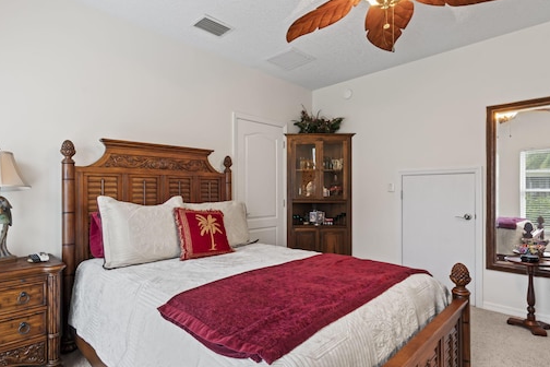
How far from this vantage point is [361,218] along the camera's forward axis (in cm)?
456

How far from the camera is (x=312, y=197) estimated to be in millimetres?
4563

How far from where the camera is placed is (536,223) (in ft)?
11.1

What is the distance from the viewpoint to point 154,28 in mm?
3108

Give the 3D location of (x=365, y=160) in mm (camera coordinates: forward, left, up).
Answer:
(4580, -1252, 318)

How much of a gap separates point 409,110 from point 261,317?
371 cm

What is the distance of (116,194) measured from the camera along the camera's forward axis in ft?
8.91

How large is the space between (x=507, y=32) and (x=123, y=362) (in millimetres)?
4526

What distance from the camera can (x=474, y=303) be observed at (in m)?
3.67

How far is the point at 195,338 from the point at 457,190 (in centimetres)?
359

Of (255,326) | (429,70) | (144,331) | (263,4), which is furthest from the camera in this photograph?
(429,70)

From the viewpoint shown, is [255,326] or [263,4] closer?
[255,326]

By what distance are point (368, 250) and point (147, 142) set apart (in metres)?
3.24

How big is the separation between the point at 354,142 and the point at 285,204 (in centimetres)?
135

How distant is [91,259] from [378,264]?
7.35ft

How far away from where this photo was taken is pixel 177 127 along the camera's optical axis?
3.32 metres

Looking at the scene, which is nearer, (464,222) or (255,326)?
(255,326)

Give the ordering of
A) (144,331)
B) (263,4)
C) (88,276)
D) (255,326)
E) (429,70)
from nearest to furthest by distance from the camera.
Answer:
(255,326), (144,331), (88,276), (263,4), (429,70)

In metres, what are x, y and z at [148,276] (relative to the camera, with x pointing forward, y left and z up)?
(1.90, 0.80, -0.59)

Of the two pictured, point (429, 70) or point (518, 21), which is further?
point (429, 70)

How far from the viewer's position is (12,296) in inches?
72.8

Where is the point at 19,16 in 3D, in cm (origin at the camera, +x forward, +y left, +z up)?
(235, 200, 129)

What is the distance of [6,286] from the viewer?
5.98 ft
